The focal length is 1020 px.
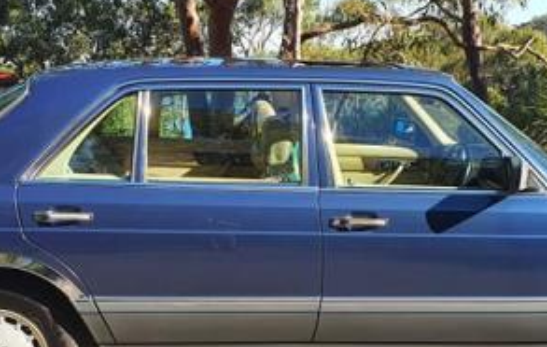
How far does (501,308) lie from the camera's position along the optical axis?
442 centimetres

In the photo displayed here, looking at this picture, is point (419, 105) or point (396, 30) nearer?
point (419, 105)

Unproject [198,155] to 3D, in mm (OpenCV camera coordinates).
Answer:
(-328, -76, 4489)

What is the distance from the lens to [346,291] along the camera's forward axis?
172 inches

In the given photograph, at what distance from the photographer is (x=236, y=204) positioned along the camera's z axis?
4.32m

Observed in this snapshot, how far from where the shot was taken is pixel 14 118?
443 centimetres

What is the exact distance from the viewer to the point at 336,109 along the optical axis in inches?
178

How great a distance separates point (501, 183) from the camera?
442 centimetres

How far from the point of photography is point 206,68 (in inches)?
182

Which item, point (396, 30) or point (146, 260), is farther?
point (396, 30)

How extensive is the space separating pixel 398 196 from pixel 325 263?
43 cm

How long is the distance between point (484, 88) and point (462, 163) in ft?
32.2

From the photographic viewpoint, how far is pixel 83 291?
14.2ft

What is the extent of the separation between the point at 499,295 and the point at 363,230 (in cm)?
68

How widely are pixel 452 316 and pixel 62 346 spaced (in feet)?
5.59

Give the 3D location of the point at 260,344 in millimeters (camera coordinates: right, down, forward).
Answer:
(-58, 757, 4466)

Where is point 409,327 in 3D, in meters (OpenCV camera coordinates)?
(0.60, 0.68, 4.43)

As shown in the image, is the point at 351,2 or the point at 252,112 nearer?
the point at 252,112

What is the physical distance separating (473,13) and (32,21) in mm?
8203

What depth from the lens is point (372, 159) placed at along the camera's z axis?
4.60m

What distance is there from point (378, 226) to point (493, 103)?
39.9 feet
